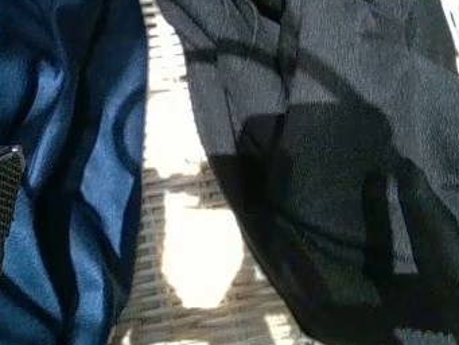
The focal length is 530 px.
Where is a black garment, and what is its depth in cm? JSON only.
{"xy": [346, 210], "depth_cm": 17.0}
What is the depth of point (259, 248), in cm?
20.4
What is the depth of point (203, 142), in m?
0.214
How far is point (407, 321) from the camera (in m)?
0.178
